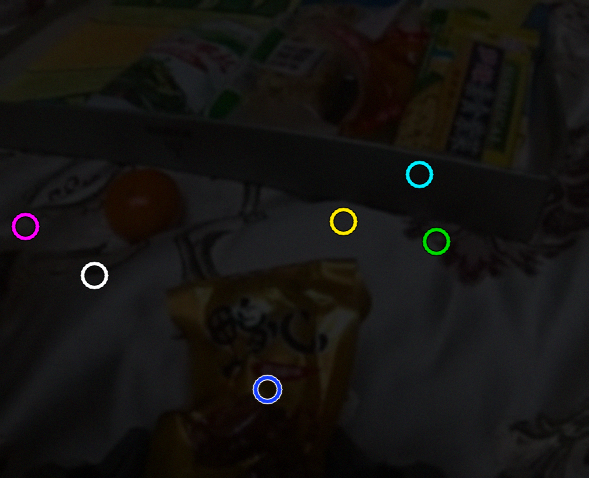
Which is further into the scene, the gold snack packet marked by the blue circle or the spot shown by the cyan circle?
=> The spot shown by the cyan circle is deeper.
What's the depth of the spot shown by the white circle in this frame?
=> Looks like 18.7 centimeters.
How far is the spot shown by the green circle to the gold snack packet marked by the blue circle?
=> I get 9.5 centimeters.
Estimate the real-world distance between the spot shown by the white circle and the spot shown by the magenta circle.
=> It comes to 5.9 centimeters.
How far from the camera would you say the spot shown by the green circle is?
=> 20.0 centimeters from the camera.
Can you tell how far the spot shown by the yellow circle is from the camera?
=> Maybe 20.9 centimeters.
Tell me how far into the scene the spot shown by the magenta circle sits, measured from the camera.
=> 21.9 centimeters, roughly.
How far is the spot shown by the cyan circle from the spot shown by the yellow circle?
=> roughly 3.8 centimeters
